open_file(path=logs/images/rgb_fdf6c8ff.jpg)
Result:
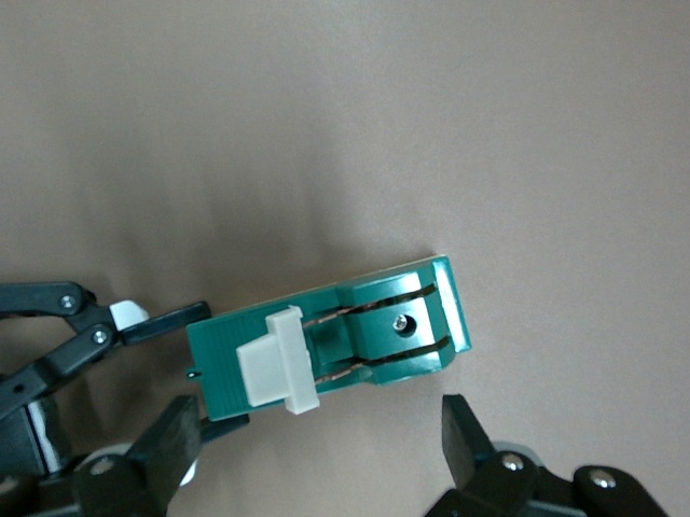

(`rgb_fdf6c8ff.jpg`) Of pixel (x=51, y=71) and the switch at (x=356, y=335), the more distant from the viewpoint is pixel (x=51, y=71).
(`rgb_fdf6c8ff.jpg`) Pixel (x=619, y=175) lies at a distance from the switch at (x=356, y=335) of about 16.0 cm.
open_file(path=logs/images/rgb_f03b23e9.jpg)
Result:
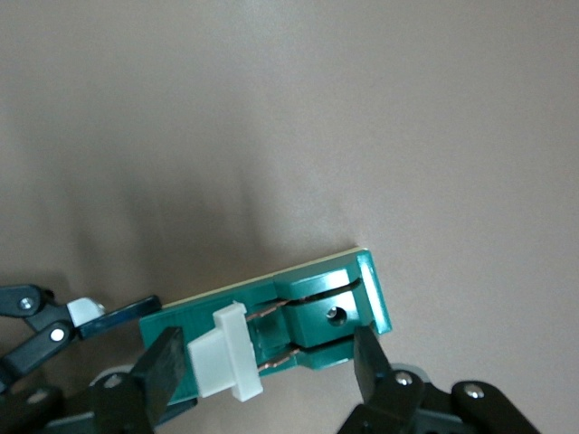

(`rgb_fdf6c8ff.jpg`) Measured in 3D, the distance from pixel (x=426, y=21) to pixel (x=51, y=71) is 18.9 cm.
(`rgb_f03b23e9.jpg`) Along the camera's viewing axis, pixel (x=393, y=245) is 20.5 cm out.
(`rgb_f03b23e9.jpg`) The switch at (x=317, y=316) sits 15.4 cm from the camera.
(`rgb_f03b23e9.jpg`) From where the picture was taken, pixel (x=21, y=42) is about 19.2 cm away.
